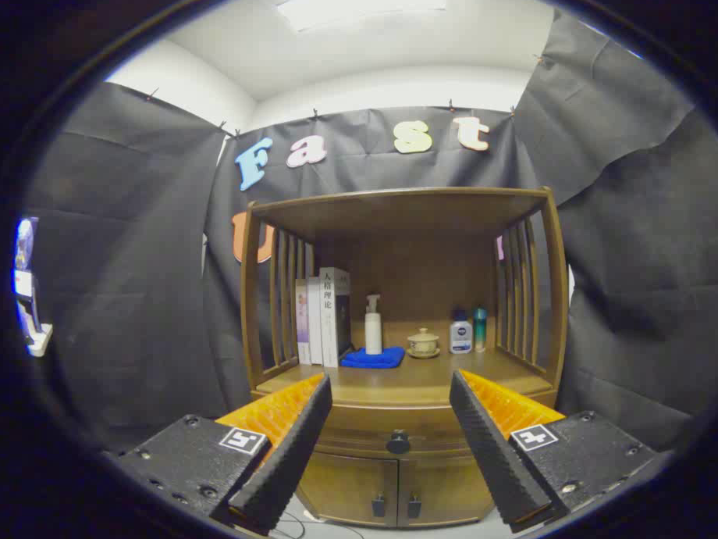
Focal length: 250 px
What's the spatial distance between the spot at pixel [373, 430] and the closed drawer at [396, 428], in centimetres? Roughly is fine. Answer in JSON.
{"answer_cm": 4}
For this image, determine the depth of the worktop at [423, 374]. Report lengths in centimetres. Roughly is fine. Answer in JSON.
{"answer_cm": 47}
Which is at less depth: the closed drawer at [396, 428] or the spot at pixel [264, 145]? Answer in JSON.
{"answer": "closed drawer at [396, 428]"}
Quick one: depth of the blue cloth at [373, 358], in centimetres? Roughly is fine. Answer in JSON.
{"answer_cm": 56}
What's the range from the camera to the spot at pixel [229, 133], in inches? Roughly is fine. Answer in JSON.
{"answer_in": 50}
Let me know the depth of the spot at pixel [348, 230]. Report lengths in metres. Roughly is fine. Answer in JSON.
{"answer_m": 0.62}
